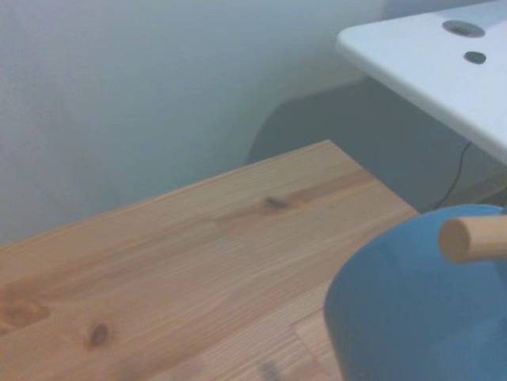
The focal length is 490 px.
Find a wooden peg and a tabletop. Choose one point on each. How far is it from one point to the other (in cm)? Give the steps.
Wooden peg: at (472, 239), depth ~ 11.2 cm
Tabletop: at (174, 262), depth ~ 40.0 cm
Difference across the image ~ 12.3 cm
Depth difference = 40.0 - 11.2 = 28.8 cm
Straight-line distance = sqrt(difference across the image**2 + depth difference**2) = sqrt(12.3**2 + 28.8**2) = 31.3 cm
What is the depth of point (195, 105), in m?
0.80
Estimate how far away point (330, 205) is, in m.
0.47
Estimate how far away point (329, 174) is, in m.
0.51
